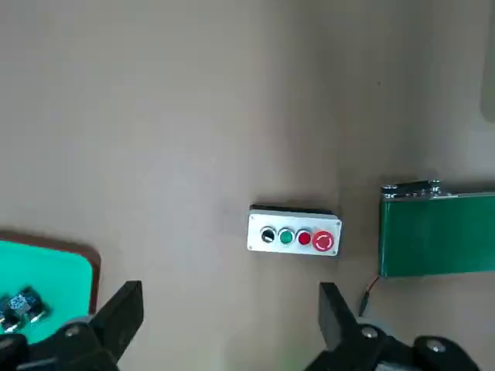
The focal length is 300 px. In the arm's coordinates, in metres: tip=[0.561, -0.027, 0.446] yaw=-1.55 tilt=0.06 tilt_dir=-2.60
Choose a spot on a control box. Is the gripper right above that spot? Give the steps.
Control box: pixel (295, 233)
Spot straight below the gripper: (241, 175)
Offset right in the picture: about 0.097 m
Offset up in the picture: about -0.099 m
Picture right, in the arm's axes = (cos(yaw), sin(yaw)) = (cos(-1.55), sin(-1.55)) = (0.021, -1.000)
Picture up, in the arm's axes = (-sin(yaw), cos(yaw)) = (1.000, 0.021)
Move = offset right * picture right + offset up * picture up = 0.097 * (0.021, -1.000) + (-0.099) * (1.000, 0.021) = (-0.097, -0.099) m
Target = tip + move = (0.561, -0.027) + (-0.097, -0.099) = (0.464, -0.126) m
Distance to move = sqrt((-0.097)^2 + (-0.099)^2) = 0.139 m
Lined up (within 0.02 m)? 0.139 >= 0.02, so no
